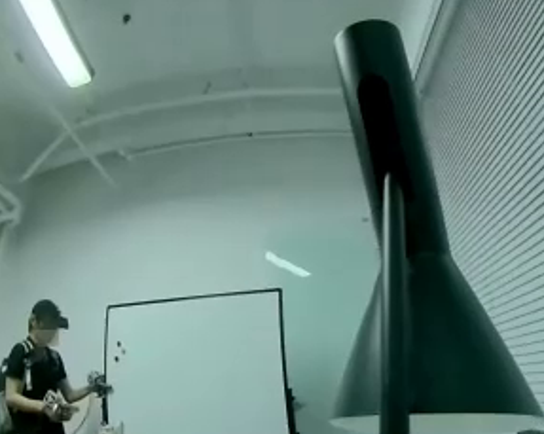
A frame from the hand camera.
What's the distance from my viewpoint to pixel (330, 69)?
About 237.6 cm.

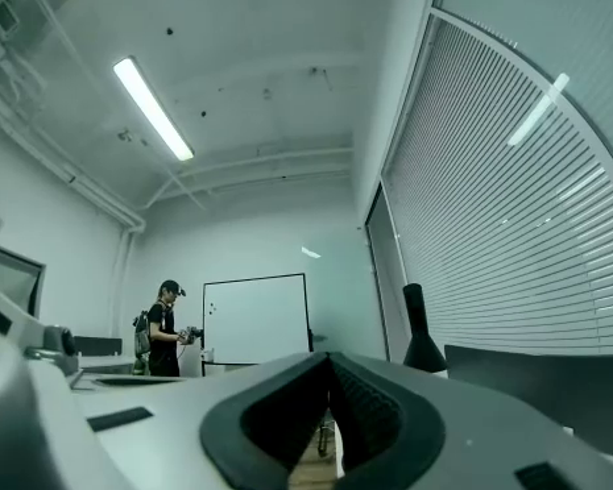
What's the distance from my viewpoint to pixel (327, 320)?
About 208.8 cm.

